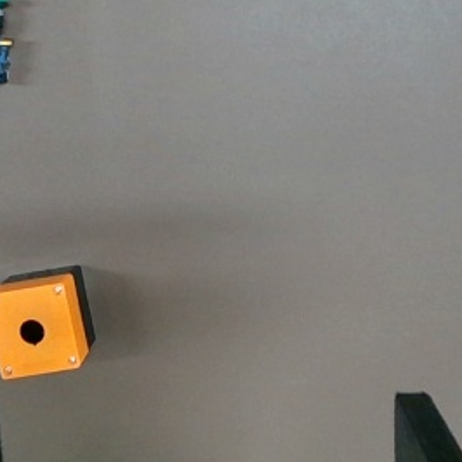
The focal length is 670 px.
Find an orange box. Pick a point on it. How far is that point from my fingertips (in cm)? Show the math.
Where the fingertips would meet: pixel (197, 407), depth ≈ 16.4 cm
Orange box: pixel (39, 315), depth ≈ 58.2 cm
Ahead = object depth - fingertip depth = 58.2 - 16.4 = 41.8 cm
Right of the fingertips ≈ -16.5 cm
Down from the fingertips ≈ 7.3 cm
Straight-line distance = sqrt(ahead^2 + right^2 + down^2) = sqrt(41.8^2 + (-16.5)^2 + 7.3^2) = 45.5 cm
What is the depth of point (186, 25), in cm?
61.3
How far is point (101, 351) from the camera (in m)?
0.650
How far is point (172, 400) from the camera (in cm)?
65.5
